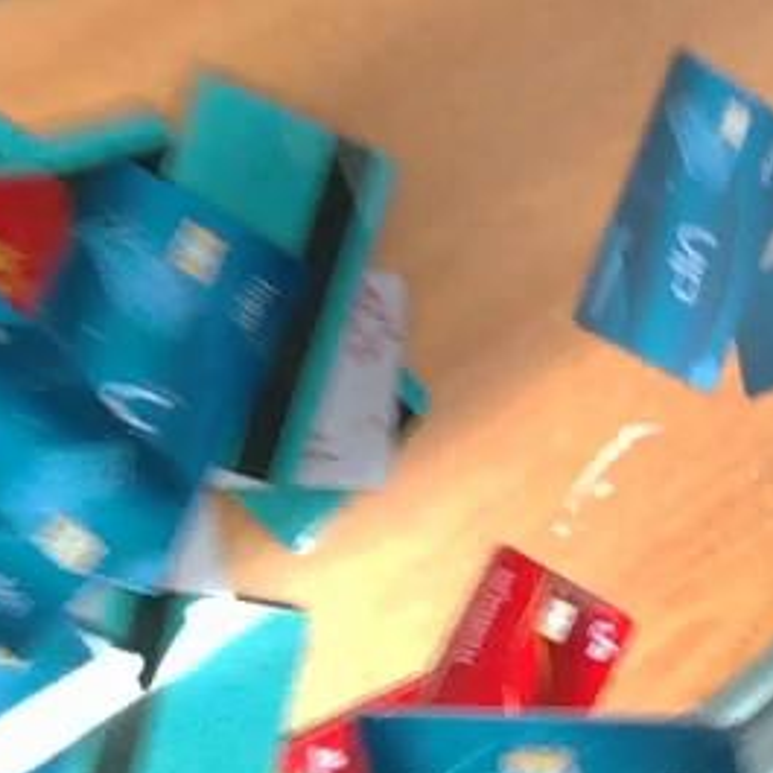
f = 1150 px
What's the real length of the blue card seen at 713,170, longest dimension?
Roughly 8.5 cm at its longest.
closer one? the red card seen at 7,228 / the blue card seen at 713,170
The red card is closest.
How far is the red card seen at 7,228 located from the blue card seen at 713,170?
I get 19.9 cm.
